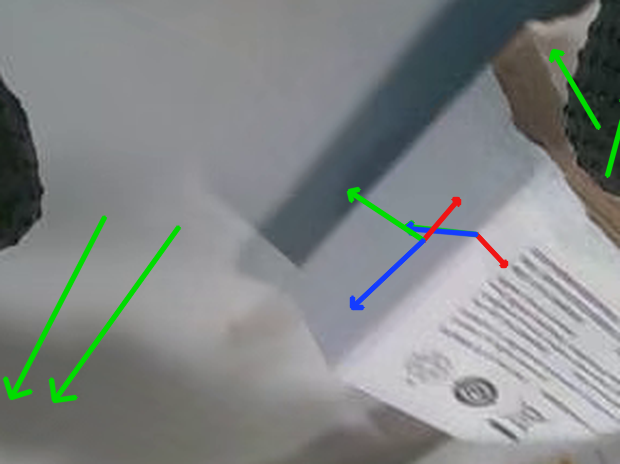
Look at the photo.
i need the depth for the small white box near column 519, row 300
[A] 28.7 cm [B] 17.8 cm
[B]
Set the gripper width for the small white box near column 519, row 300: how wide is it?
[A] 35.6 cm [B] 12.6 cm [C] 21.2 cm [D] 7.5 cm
[D]
